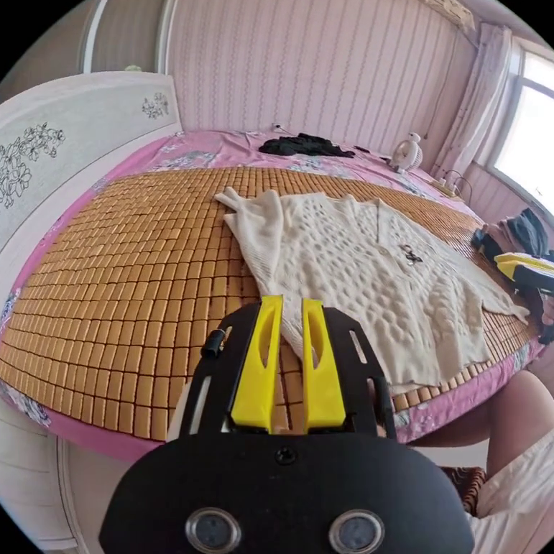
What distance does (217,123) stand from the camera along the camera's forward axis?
67.98 inches

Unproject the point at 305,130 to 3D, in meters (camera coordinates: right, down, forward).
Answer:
(0.272, -1.563, 1.846)

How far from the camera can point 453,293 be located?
1.364 ft

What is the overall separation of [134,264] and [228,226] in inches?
10.13

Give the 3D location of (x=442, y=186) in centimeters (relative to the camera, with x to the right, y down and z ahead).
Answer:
(146.4, -86.4, 135.6)

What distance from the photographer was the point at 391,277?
42.3 cm

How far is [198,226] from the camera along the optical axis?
1.731 feet

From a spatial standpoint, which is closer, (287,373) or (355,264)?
(287,373)

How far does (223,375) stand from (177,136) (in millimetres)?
2107

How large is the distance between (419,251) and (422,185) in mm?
1164

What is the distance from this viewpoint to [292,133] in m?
1.86

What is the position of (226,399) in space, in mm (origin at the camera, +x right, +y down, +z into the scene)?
(-19, 43, 63)

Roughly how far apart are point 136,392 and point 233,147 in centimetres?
140.8

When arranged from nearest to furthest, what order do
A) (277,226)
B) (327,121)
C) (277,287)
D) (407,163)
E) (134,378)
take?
(134,378) → (277,287) → (277,226) → (407,163) → (327,121)

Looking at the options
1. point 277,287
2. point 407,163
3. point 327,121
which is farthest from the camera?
point 327,121

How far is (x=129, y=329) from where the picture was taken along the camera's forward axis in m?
0.31

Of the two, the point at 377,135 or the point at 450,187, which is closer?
the point at 450,187

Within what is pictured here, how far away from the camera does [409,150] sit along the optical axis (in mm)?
1227

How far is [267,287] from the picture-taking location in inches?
13.91

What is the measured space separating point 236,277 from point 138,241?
318mm

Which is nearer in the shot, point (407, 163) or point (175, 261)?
point (175, 261)

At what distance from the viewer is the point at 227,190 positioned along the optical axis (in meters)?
0.65

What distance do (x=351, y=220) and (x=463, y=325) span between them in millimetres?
459
